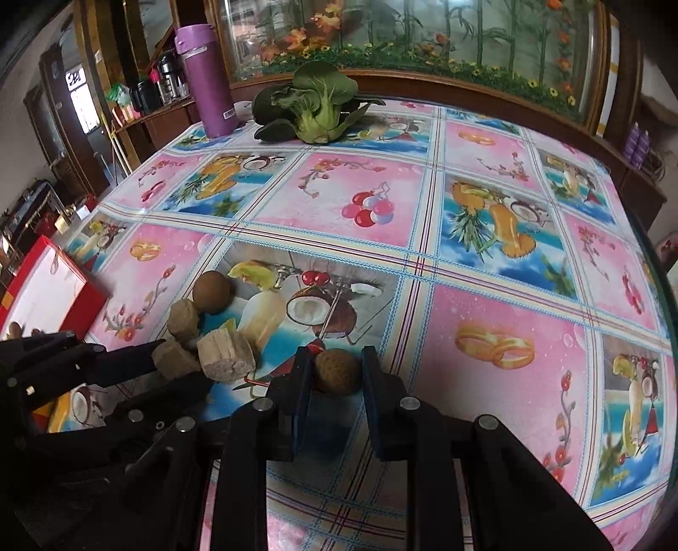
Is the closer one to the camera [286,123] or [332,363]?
[332,363]

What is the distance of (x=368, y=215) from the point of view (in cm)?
19.3

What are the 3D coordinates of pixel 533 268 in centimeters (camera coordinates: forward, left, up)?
(15.4, -14.8, 1.4)

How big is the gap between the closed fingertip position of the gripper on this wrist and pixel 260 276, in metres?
0.075

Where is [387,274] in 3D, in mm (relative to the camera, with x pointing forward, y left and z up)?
(159, -32, 8)

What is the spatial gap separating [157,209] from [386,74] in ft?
3.370

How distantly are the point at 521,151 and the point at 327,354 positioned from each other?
36.6 cm

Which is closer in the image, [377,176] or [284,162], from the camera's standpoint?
[377,176]

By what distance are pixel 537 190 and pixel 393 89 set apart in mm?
935

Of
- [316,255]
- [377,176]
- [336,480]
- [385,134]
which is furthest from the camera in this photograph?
[385,134]

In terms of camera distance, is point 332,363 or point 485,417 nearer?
point 485,417

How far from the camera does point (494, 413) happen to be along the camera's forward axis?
10.3 centimetres

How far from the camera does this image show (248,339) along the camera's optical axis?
0.459 ft

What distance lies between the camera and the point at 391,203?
0.658 ft

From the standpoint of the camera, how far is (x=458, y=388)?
11.4cm

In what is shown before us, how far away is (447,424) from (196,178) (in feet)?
1.098

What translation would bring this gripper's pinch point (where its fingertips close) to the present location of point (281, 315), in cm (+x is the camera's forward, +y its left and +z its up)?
(1.8, 3.3, 2.0)

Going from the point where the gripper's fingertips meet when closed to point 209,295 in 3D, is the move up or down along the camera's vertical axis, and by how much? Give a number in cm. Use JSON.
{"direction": "up", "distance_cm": 3.1}

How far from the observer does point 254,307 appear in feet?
0.499

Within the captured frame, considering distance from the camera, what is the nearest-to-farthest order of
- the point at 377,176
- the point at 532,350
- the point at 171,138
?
the point at 532,350, the point at 377,176, the point at 171,138

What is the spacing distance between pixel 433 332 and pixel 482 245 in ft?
0.281

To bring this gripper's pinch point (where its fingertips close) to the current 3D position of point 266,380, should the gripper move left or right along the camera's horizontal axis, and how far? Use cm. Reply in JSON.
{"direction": "left", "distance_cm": 3.7}

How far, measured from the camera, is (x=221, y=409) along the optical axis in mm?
116

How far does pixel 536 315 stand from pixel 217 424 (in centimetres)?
18.1

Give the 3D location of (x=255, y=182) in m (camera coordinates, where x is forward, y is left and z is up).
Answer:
(0.239, 0.081, 0.104)

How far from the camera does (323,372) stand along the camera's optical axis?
11.1 centimetres

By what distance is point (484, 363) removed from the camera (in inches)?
4.73
